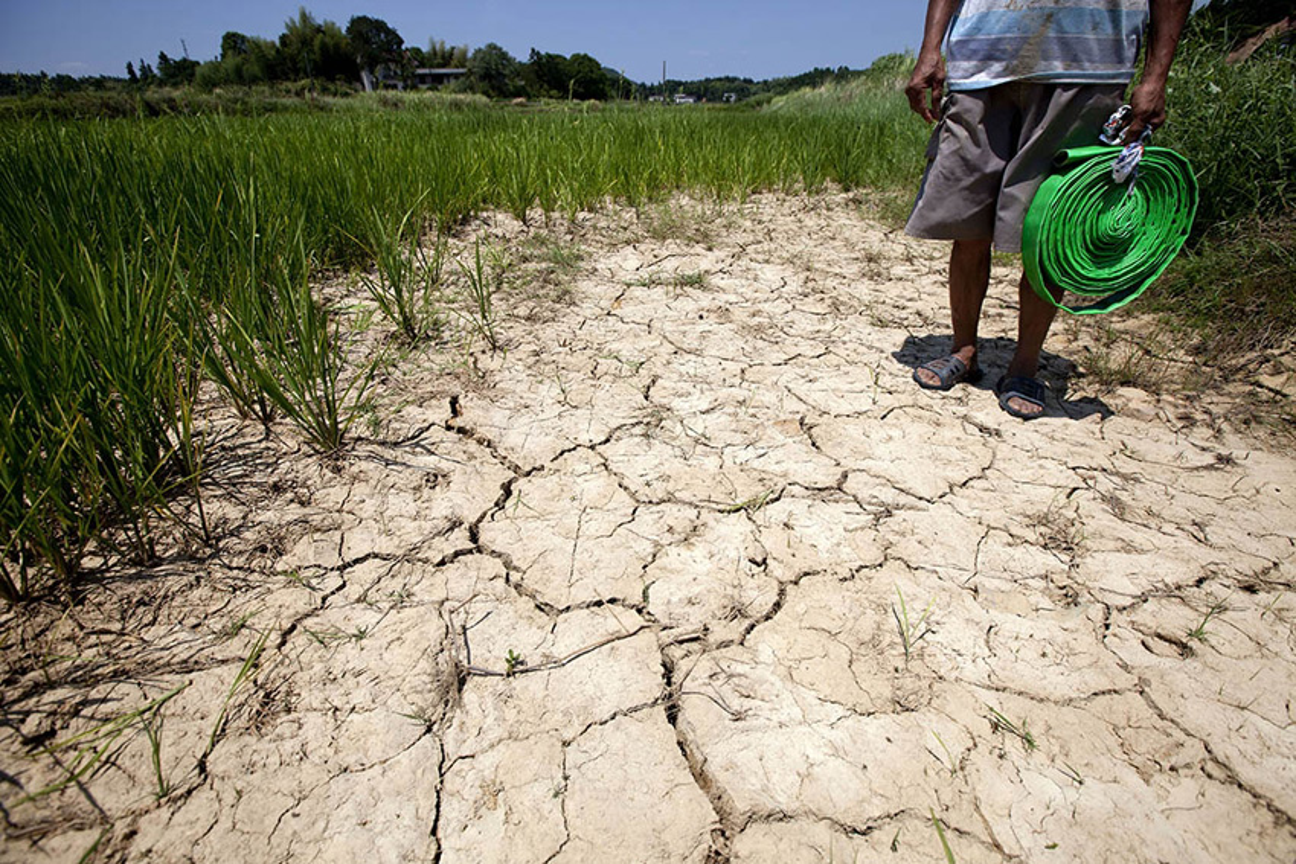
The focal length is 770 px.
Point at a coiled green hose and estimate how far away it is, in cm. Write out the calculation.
Position in the image: (1106, 226)
Edges: (1029, 279), (1191, 166)
Apparent size = sqrt((1191 - 1029)^2 + (279 - 166)^2) = 198 px
Real size: about 48.7 cm
Depth = focal length * real size / apparent size = 770 * 48.7 / 198 = 189.4 cm
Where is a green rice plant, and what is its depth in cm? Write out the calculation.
Position in the image: (295, 357)
Edges: (267, 287), (340, 445)
Apparent size = sqrt((340 - 267)^2 + (445 - 287)^2) = 174 px
Real size: about 41.9 cm
Depth = focal length * real size / apparent size = 770 * 41.9 / 174 = 185.4 cm
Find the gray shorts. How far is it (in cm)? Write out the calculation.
Position in the image: (1002, 156)
Edges: (907, 233), (1118, 84)
Apparent size = sqrt((1118 - 907)^2 + (233 - 84)^2) = 258 px
Real size: about 67.1 cm
Depth = focal length * real size / apparent size = 770 * 67.1 / 258 = 200.3 cm
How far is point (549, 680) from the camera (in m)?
1.390
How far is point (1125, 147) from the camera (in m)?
1.818
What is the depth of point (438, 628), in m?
1.475
